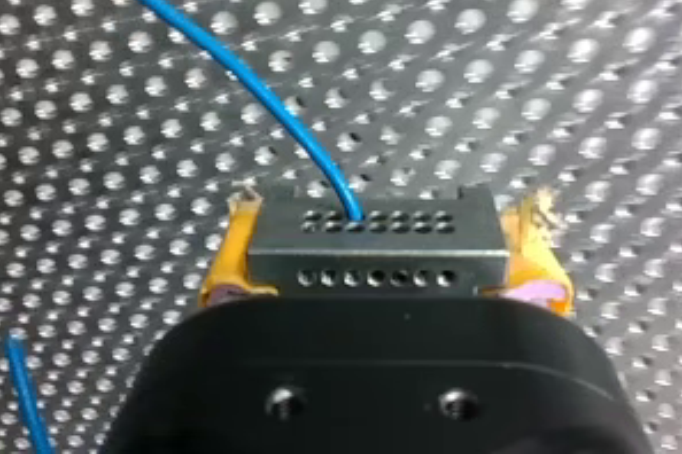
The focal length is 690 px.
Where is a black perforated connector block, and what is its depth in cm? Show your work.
Location: (425, 248)
Edge pixels: (251, 241), (504, 241)
Size in pixels = 504 - 251 = 253 px
True size ~ 4.1 cm
Depth = focal length * true size / size in pixels = 690 * 4.1 / 253 = 11.2 cm
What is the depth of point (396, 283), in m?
0.11
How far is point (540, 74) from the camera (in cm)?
27.2
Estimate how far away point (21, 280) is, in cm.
37.6
